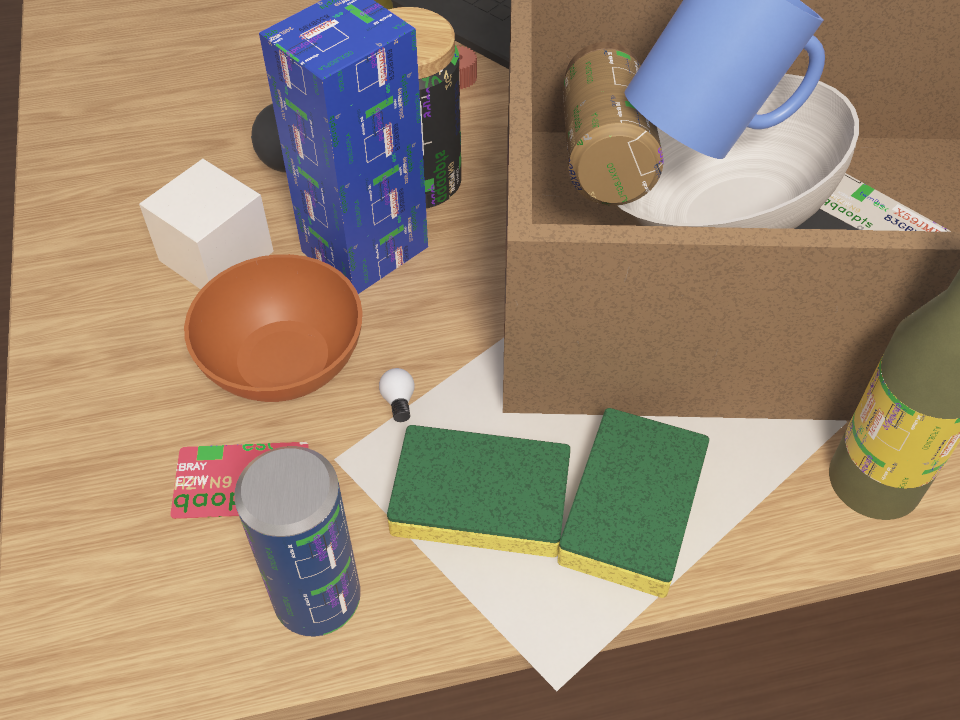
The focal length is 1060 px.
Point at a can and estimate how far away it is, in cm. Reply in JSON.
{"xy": [300, 538], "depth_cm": 53.4}
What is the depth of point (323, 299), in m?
0.77
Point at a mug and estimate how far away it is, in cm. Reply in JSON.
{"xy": [725, 69], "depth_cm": 64.6}
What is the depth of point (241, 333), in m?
0.76
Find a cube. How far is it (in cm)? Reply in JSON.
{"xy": [206, 223], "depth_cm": 75.4}
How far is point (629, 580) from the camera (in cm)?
64.2
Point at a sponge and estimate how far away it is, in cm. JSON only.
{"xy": [480, 490], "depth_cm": 66.3}
